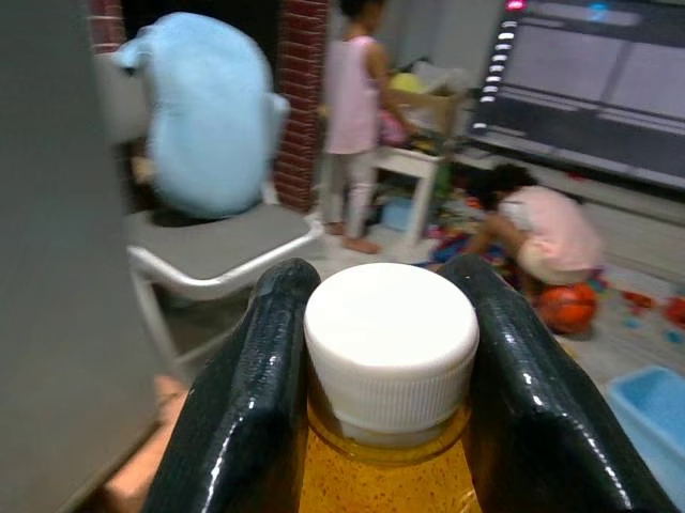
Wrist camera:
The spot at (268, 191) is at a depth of 112.5 centimeters.
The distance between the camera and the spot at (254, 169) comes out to 101.7 centimeters.
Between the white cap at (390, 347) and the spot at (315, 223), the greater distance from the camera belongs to the spot at (315, 223).
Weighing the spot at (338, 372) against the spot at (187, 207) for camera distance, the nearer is the spot at (338, 372).
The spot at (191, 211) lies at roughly 95.5 centimeters from the camera.
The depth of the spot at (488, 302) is 6.9 centimeters.
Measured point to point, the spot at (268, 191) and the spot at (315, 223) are 19.6 centimeters apart.
